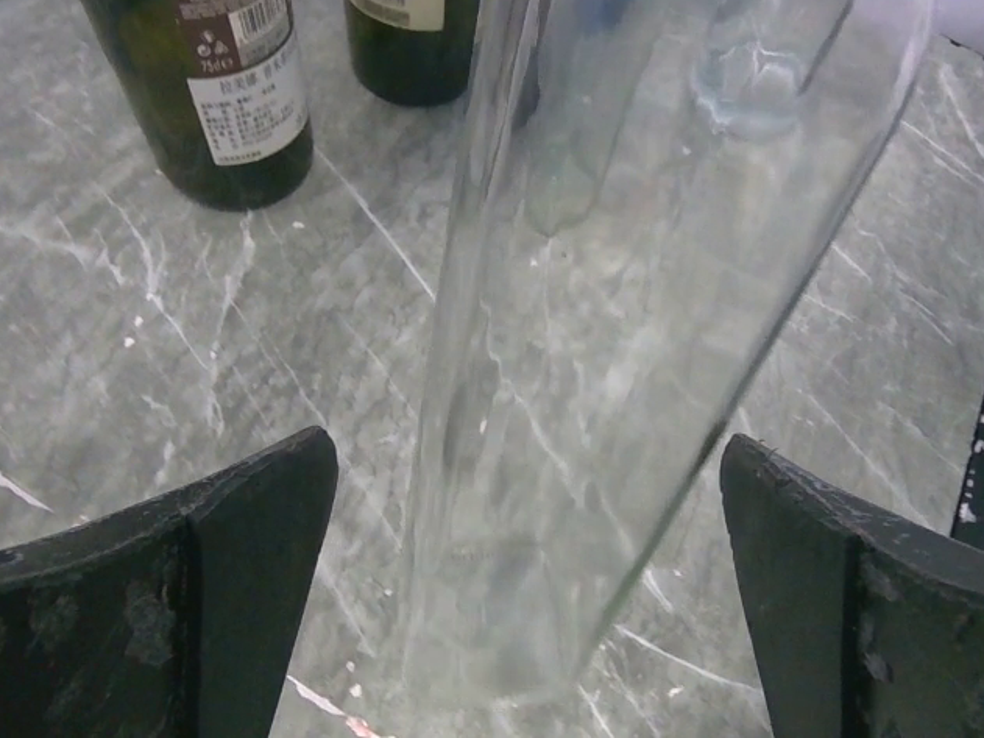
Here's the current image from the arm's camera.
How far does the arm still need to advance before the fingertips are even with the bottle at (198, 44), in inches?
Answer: 6.5 inches.
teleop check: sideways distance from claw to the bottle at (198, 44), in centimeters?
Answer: Left: 12.6 centimeters.
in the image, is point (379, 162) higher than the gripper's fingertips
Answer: Yes.
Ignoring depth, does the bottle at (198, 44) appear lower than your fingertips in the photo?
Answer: No.
